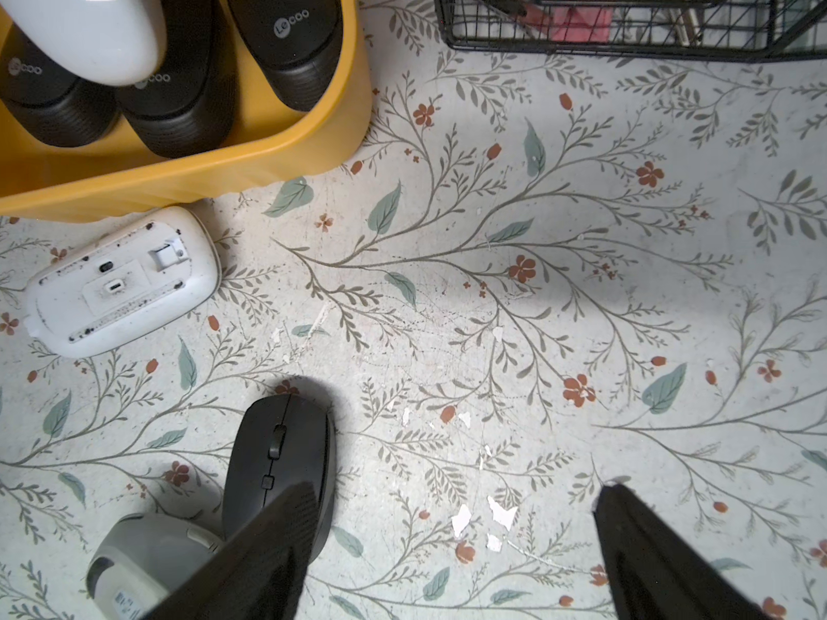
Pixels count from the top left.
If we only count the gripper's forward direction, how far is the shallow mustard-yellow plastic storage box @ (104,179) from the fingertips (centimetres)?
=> Roughly 9.9cm.
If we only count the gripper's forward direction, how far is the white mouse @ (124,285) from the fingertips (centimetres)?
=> Roughly 11.9cm.
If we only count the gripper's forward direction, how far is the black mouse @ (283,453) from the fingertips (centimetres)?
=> Roughly 7.7cm.
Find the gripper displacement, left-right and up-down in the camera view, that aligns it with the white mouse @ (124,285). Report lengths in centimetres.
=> Move 19.4cm left and 0.7cm up.
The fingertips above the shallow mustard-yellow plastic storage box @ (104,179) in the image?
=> No.
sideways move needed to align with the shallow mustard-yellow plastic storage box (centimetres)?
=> Should be 16.2cm left.
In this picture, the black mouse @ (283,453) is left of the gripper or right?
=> Left, that's it.
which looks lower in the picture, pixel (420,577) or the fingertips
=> In the picture, pixel (420,577) appears lower than the fingertips.
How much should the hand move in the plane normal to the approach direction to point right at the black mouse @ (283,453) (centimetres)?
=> Move the gripper 10.1cm left and 7.1cm down.
